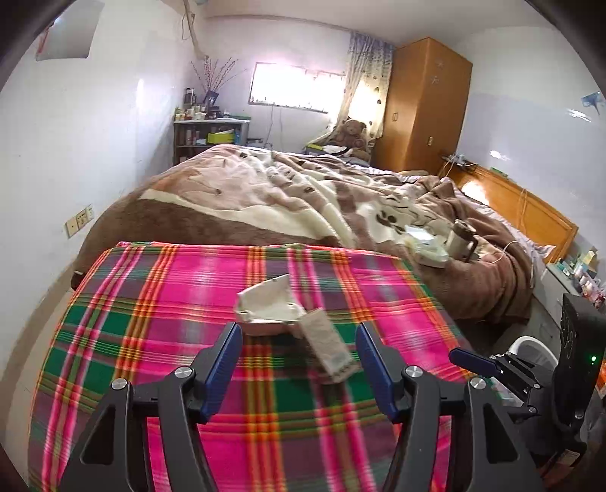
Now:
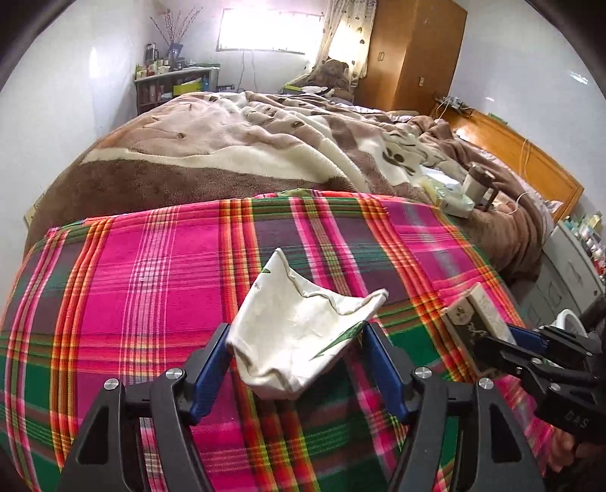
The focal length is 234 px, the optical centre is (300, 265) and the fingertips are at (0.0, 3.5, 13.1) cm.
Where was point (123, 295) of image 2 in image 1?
[189, 286]
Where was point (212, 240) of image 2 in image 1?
[240, 267]
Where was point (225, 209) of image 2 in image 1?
[249, 251]
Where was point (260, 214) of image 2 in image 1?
[269, 256]
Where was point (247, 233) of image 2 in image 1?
[260, 265]
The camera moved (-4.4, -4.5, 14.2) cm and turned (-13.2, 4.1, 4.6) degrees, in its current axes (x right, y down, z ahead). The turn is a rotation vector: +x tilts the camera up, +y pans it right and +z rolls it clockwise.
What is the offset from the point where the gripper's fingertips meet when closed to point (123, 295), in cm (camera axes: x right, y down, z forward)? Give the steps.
Same point in image 1: (189, 286)
Lens distortion: large, but it mostly cancels out here
With the camera's turn undone = (189, 286) rotated by (13.2, -4.1, -4.6) degrees = (167, 242)
Shift in y = 242 − 295 = -53 px
Pixels from centre = 242 − 265 = -23 px
Depth = (focal length × move down − pixels from centre × move ahead) / shift = (234 × (-4.5) − (-23) × 14.2) / (-53) = (-1053 − (-326.6)) / (-53) = -726.4 / (-53) = 13.7 cm
Right of the camera ≈ -13.3 cm
Down from the camera ≈ 2.2 cm
Offset = (right, down, depth) − fingertips = (-13.3, 2.2, 13.7) − (0.0, 3.5, 13.1) = (-13.3, -1.3, 0.6) cm
Between the fingers? no
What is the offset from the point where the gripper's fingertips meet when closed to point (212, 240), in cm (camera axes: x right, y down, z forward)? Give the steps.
Same point in image 1: (240, 267)
Lens distortion: small
With the camera's turn undone = (240, 267) rotated by (13.2, -4.1, -4.6) degrees = (218, 218)
Shift in y = 218 − 240 = -22 px
Pixels from centre = 218 − 265 = -47 px
Depth = (focal length × move down − pixels from centre × move ahead) / shift = (234 × (-4.5) − (-47) × 14.2) / (-22) = (-1053 − (-667.4)) / (-22) = -385.6 / (-22) = 17.5 cm
Right of the camera ≈ -6.9 cm
Down from the camera ≈ -2.0 cm
Offset = (right, down, depth) − fingertips = (-6.9, -2.0, 17.5) − (0.0, 3.5, 13.1) = (-6.9, -5.5, 4.4) cm
Between the fingers? no
